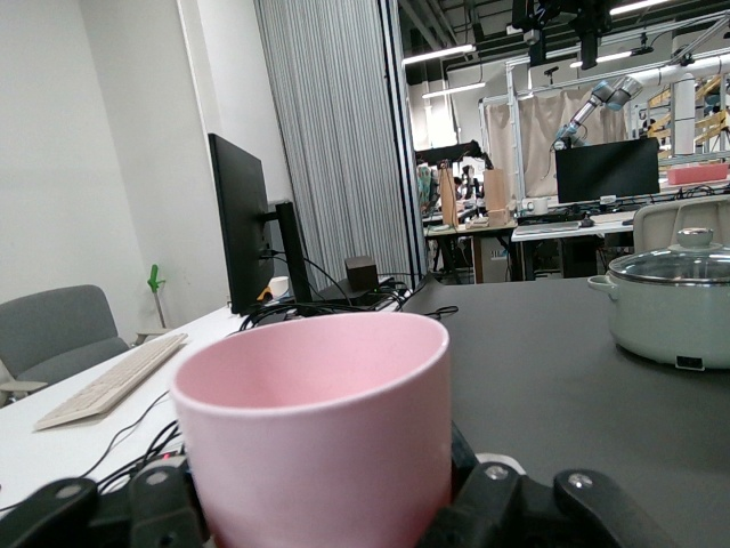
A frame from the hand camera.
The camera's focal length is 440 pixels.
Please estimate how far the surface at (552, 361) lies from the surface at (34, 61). Approximately 2.64 m
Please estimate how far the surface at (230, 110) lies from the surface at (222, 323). Approximately 1.41 m
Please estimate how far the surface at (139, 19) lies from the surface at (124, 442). Approximately 2.36 m
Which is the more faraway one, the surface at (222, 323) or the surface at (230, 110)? The surface at (230, 110)
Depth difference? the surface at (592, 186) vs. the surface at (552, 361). Approximately 1.82 m
